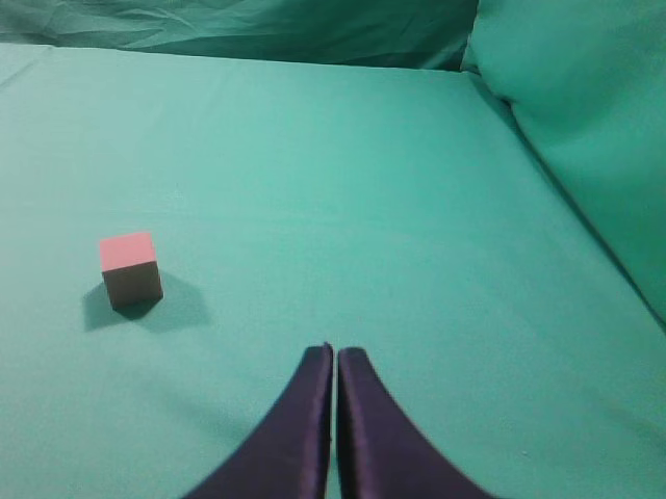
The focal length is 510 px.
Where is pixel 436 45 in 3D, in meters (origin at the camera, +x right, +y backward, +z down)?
(0.136, -0.689, -0.250)

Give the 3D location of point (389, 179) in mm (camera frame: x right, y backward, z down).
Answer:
(48, -446, -45)

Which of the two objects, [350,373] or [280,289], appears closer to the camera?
[350,373]

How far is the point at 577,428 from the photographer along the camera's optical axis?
262 millimetres

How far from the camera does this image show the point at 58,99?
540 millimetres

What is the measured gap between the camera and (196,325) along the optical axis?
0.997 ft

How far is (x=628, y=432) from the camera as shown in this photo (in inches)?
10.26

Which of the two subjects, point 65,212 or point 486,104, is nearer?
point 65,212

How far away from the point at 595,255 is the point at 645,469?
16.7 cm

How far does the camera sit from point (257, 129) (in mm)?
507

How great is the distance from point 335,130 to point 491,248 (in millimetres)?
213

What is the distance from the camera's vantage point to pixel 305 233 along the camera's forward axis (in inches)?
14.92

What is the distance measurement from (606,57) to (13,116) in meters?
0.537

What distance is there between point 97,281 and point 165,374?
0.308 feet

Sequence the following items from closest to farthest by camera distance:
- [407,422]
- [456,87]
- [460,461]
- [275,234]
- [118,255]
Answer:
1. [407,422]
2. [460,461]
3. [118,255]
4. [275,234]
5. [456,87]

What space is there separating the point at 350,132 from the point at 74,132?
26.2cm

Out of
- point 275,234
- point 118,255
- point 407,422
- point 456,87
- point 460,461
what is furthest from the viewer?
point 456,87

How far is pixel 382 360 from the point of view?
0.290 metres

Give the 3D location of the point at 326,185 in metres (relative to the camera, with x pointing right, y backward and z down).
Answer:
(-0.008, -0.433, -0.038)

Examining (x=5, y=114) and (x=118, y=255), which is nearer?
(x=118, y=255)

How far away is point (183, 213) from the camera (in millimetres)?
392

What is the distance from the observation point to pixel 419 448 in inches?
3.01

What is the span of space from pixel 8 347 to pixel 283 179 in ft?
0.759
